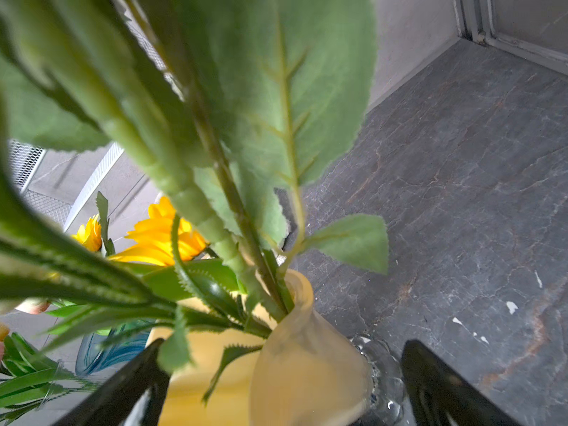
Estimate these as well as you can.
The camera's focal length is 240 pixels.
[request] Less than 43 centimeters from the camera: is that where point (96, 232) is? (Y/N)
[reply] Y
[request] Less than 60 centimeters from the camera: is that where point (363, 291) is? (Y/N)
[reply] Y
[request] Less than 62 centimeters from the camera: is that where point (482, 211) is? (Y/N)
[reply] Y
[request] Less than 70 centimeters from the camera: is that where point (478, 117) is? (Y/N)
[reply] Y
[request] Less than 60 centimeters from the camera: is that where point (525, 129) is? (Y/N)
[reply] Y
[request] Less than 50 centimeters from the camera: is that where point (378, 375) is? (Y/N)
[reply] Y
